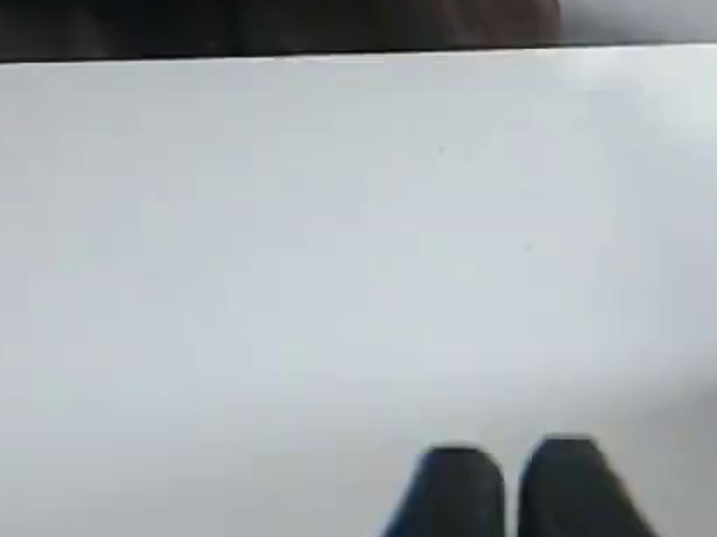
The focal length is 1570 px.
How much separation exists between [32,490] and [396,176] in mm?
205

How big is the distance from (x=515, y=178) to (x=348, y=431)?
6.54 inches

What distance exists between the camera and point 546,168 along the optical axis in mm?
599

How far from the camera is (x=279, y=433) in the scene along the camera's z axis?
1.521 feet

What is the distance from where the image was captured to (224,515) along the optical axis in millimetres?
432

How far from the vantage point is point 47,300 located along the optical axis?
0.536 metres

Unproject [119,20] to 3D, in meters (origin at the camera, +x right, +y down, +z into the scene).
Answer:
(-0.126, -0.132, 0.842)

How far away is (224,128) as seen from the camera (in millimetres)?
645

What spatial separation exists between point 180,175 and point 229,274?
0.081m

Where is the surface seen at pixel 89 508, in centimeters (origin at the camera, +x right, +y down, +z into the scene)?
(-7.2, 6.5, 43.9)

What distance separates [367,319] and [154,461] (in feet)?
0.299

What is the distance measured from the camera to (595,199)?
575mm

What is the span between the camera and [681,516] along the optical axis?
1.373 feet

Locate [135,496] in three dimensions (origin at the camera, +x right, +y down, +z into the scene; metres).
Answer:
(-0.061, 0.062, 0.442)

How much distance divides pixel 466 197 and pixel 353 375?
0.119 meters

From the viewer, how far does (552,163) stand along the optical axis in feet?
1.975

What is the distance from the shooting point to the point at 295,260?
54.9 centimetres
